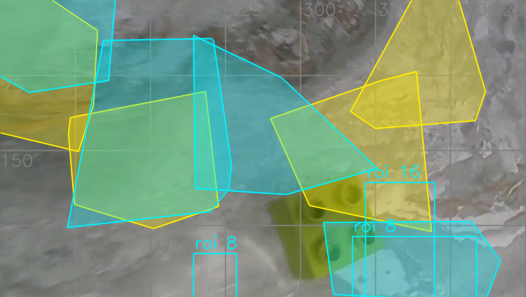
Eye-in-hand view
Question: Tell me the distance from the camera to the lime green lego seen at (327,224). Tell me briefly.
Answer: I'd estimate 18.0 cm.

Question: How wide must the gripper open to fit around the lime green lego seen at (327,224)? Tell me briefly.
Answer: I'd estimate 3.5 cm.

